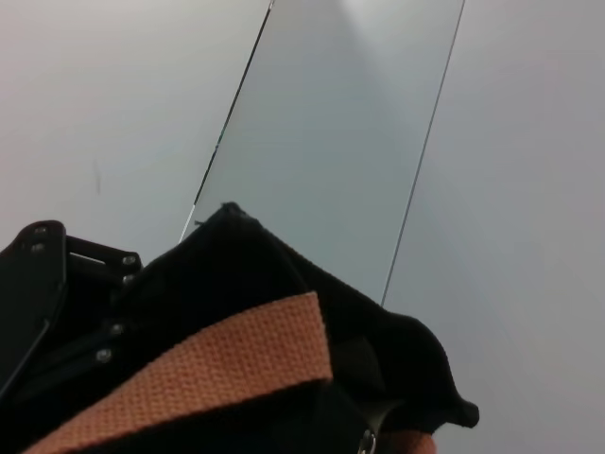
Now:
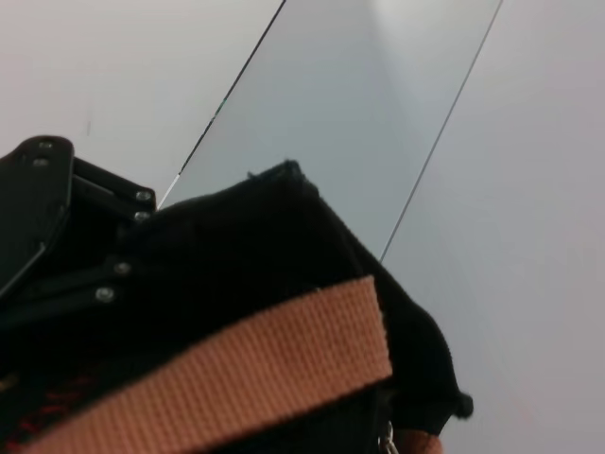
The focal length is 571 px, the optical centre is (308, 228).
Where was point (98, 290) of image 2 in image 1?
[98, 353]
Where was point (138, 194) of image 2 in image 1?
[124, 259]
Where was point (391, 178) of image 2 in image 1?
[392, 181]
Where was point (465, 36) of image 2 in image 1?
[440, 31]
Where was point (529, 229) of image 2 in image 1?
[533, 207]
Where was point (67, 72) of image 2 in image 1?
[70, 139]
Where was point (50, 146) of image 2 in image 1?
[44, 230]
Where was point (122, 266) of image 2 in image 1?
[116, 327]
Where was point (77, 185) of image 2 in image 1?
[71, 262]
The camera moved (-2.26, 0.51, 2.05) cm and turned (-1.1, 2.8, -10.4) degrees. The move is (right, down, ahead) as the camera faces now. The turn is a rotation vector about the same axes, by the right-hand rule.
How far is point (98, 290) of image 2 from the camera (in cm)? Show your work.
Match in image 1: (98, 353)
Lens distortion: small
Corrected for the turn = (98, 353) rotated by (1.1, -2.8, 10.4) degrees = (48, 301)
Shift in x = 48 - 98 = -50 px
Pixels from centre = 48 - 308 = -260 px
Depth = (focal length × move right - pixels from centre × move ahead) / shift = (571 × (-2.26) - (-260) × 2.05) / (-50) = (-1290.46 - (-533)) / (-50) = -757.46 / (-50) = 15.1 cm
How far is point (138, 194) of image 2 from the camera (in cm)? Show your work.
Match in image 1: (124, 259)
Lens distortion: small
Corrected for the turn = (124, 259) rotated by (1.1, -2.8, 10.4) degrees = (91, 212)
Shift in x = 91 - 138 = -47 px
Pixels from centre = 91 - 308 = -217 px
Depth = (focal length × move right - pixels from centre × move ahead) / shift = (571 × (-2.26) - (-217) × 2.05) / (-47) = (-1290.46 - (-444.85)) / (-47) = -845.61 / (-47) = 18.0 cm
